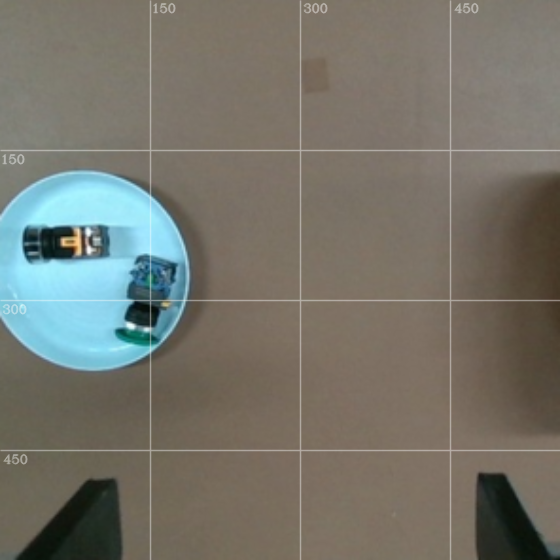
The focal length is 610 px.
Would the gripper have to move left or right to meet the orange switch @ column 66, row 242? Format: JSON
{"answer": "left"}
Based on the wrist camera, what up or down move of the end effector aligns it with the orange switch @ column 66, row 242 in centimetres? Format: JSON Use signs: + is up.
{"up_cm": 4.5}
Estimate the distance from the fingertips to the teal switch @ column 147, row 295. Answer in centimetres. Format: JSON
{"answer_cm": 41.1}
